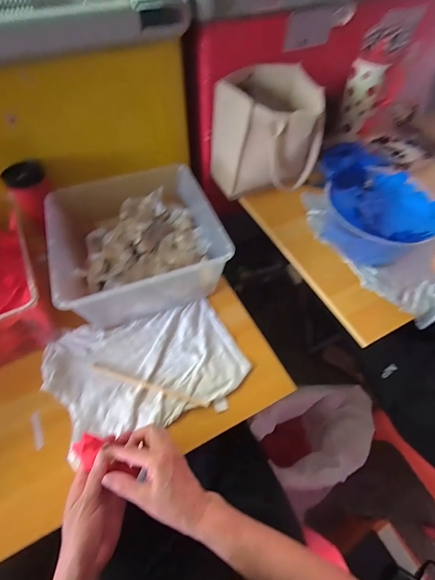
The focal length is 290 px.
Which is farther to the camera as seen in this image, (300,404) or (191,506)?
(300,404)

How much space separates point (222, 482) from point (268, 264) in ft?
3.093

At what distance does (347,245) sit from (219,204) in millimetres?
640

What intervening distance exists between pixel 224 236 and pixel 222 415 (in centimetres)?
31.4

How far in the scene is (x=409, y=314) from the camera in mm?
544

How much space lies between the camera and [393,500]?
0.881 metres

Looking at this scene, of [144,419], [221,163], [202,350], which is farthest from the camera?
[221,163]

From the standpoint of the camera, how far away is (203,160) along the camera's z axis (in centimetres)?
78.4

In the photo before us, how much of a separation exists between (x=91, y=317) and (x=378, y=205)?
60.0cm

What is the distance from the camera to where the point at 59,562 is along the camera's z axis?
12.72 inches

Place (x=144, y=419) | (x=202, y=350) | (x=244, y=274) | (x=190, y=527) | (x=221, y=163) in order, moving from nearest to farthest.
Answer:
(x=190, y=527) → (x=144, y=419) → (x=202, y=350) → (x=221, y=163) → (x=244, y=274)

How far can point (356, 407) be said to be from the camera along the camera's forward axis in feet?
2.505

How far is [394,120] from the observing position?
1033mm

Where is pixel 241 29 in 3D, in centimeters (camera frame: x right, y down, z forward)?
(4.9, -53.9, 59.0)

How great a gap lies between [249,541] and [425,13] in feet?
3.966

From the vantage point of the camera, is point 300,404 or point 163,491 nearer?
point 163,491

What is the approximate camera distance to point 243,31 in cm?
59.8

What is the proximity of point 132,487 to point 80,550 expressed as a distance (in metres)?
0.079

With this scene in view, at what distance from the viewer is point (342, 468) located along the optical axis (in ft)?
2.316

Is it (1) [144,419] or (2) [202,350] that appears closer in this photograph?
(1) [144,419]

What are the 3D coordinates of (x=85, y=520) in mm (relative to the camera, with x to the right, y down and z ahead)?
(-154, 270, 334)

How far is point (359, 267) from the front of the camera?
607 millimetres

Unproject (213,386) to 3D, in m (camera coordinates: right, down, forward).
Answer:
(-0.007, 0.171, 0.507)
